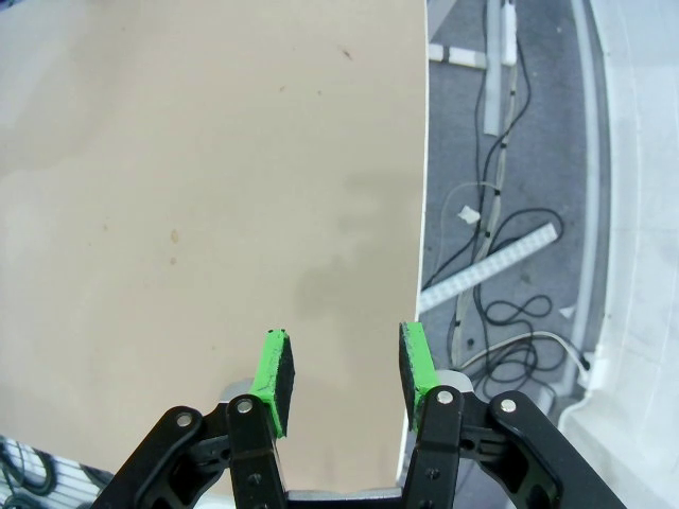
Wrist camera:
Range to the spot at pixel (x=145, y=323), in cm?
about 33.5 cm

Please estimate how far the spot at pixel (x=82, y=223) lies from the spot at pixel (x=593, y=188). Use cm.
about 153.0 cm

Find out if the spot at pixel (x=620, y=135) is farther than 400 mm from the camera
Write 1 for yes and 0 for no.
1

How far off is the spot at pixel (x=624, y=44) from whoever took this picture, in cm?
about 97.1 cm

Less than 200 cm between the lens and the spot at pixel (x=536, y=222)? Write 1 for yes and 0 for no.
1

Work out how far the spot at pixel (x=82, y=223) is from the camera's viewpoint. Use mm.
about 321 mm

